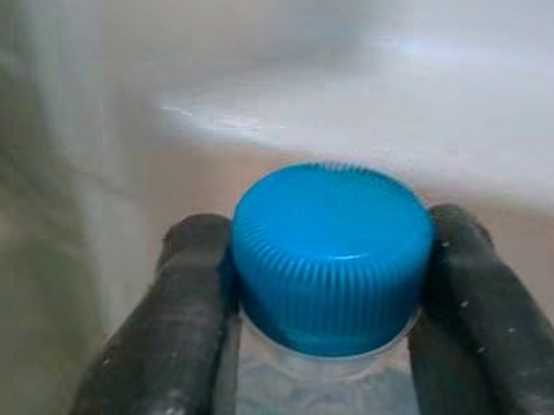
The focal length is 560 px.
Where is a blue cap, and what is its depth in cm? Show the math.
Position in the image: (332, 254)
Edge pixels: (232, 256), (426, 265)
Size in the image = √((426 − 232)² + (265 − 256)²) = 194 px
Real size ≈ 2.8 cm
Depth = focal length × real size / size in the image = 560 × 2.8 / 194 = 8.1 cm
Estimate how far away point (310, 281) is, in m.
0.075
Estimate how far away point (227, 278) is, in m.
0.077
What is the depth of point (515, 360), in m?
0.062
